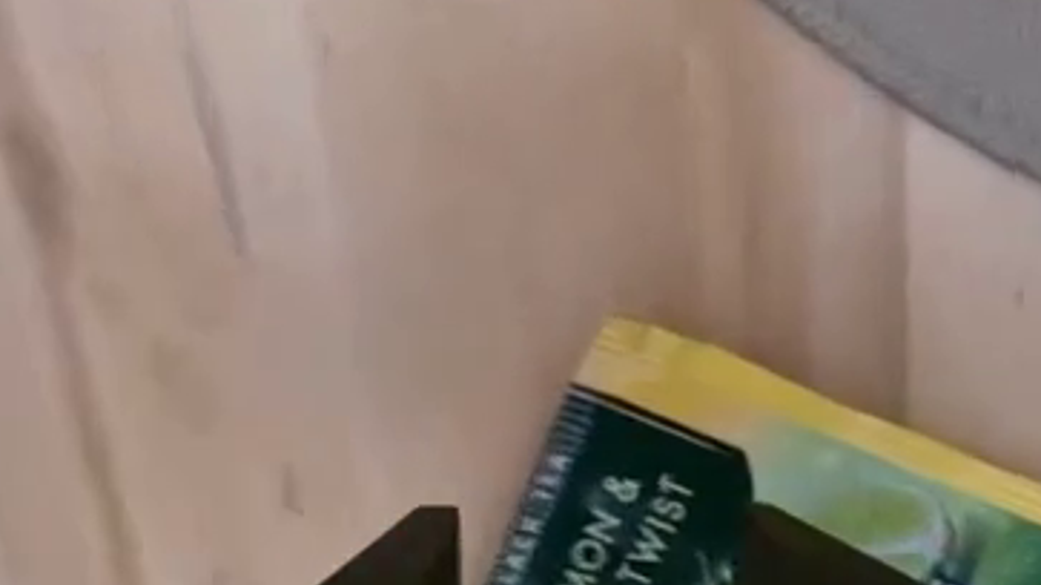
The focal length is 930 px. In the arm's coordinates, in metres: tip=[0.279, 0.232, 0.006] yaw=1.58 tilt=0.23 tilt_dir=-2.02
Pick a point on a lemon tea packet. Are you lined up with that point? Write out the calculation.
Lemon tea packet: at (692, 437)
Going straight down, the gripper lands at: (619, 503)
Error right in the picture ~ 0.009 m
Error up in the picture ~ 0.009 m
Picture right, in the arm's axes = (cos(yaw), sin(yaw)) = (cos(1.58), sin(1.58)) = (-0.009, 1.000)
Picture up, in the arm's axes = (-sin(yaw), cos(yaw)) = (-1.000, -0.009)
Move = error right * picture right + error up * picture up = 0.009 * (-0.009, 1.000) + 0.009 * (-1.000, -0.009) = (-0.009, 0.009) m
Goal = tip + move = (0.279, 0.232) + (-0.009, 0.009) = (0.270, 0.241) m
Length of the move = sqrt((-0.009)**2 + 0.009**2) = 0.013 m
Lined up (within 0.02 m)? 0.013 < 0.02, so yes
